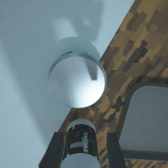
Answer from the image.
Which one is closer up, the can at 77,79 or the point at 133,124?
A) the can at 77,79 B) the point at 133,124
A
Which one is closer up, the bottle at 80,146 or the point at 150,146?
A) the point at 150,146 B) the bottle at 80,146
B
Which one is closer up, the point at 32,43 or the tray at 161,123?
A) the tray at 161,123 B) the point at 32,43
B
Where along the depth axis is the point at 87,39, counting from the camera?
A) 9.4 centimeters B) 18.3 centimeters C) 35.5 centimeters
B
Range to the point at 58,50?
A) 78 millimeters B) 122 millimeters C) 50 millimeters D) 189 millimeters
D
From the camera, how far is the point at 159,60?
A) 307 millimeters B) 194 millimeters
B
